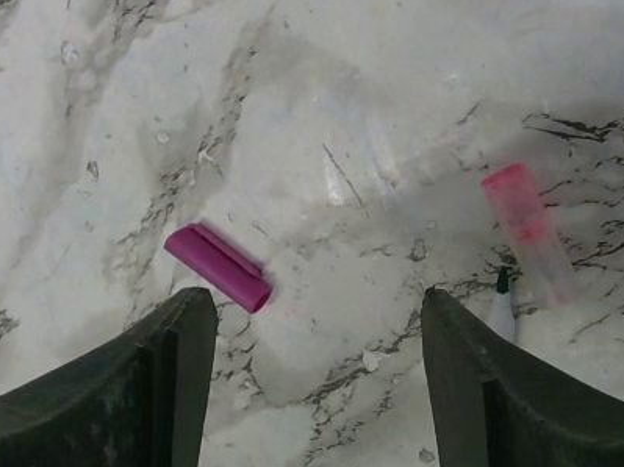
If a tool sweeps the magenta cap @ column 219, row 267 rightward in the camera image, does the magenta cap @ column 219, row 267 get closer to the pale pink cap @ column 524, row 224? yes
From the camera's perspective, is 'to the right of the pale pink cap @ column 524, row 224' a wrong description of where the magenta cap @ column 219, row 267 is? yes
